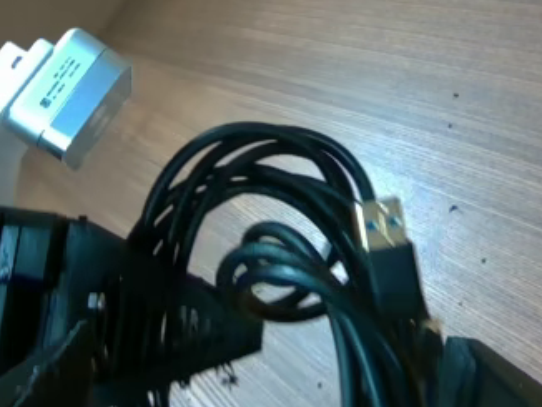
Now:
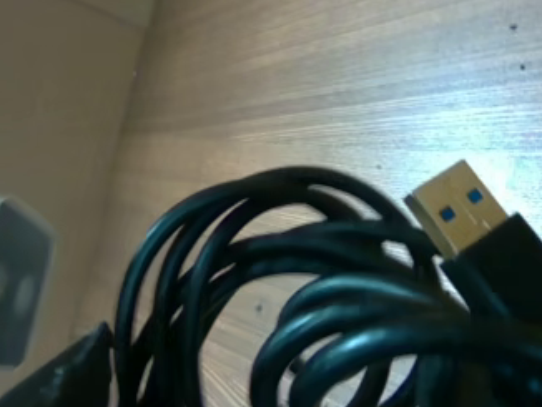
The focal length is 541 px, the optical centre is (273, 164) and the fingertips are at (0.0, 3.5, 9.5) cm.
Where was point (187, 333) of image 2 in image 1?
[202, 203]
